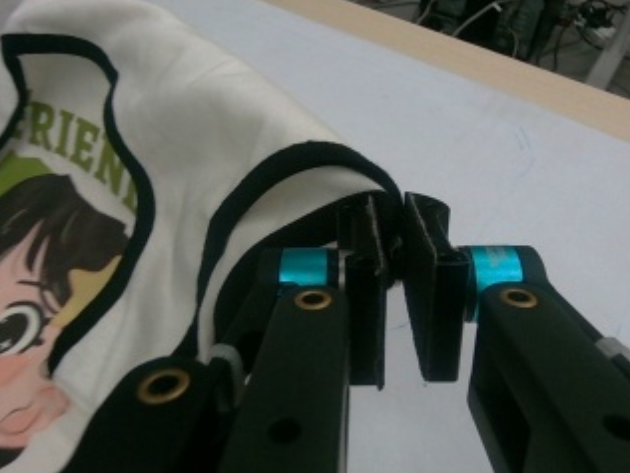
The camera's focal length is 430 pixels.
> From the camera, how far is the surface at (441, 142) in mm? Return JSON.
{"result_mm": 256}
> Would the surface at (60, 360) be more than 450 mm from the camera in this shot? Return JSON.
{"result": false}
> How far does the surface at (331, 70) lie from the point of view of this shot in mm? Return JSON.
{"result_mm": 309}
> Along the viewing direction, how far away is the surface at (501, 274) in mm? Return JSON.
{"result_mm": 80}
